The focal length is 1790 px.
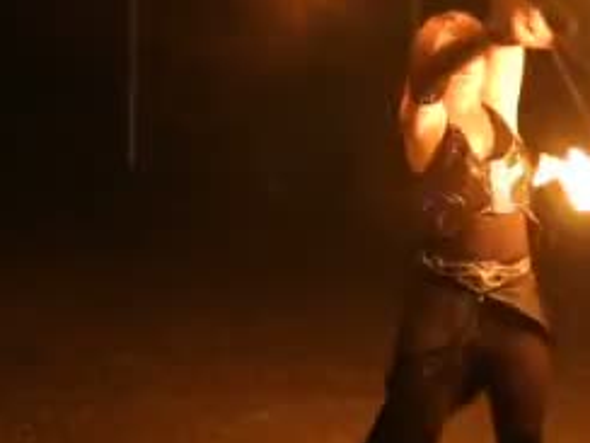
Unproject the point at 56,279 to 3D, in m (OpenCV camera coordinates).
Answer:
(-2.06, 0.50, 15.39)

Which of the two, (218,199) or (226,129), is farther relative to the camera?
(226,129)

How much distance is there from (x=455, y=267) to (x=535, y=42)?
0.84 meters

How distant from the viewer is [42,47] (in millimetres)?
38404

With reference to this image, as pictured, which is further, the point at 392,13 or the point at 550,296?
the point at 392,13

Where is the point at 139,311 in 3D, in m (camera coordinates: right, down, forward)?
(-1.17, 0.67, 13.38)

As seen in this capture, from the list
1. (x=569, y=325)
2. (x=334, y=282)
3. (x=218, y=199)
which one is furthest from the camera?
(x=218, y=199)

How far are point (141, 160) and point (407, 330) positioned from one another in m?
22.7

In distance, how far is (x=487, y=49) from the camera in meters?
5.79

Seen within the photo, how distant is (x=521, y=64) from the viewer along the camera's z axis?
6.15 m

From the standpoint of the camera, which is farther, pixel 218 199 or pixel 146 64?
pixel 146 64

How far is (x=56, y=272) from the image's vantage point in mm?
15940

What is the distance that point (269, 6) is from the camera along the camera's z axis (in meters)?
30.3

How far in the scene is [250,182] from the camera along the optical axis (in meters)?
25.8

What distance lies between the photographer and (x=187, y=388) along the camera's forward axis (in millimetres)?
10229

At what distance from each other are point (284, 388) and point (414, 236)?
4.08 m

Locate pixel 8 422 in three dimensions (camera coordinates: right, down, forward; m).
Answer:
(-1.48, 1.04, 9.21)

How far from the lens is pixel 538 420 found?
608cm

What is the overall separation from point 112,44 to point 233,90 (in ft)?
19.7

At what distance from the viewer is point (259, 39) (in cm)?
3026

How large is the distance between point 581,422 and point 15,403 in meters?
3.03

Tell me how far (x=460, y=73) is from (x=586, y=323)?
7.14 m

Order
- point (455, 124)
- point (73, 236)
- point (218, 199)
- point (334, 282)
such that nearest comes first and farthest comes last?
point (455, 124)
point (334, 282)
point (73, 236)
point (218, 199)
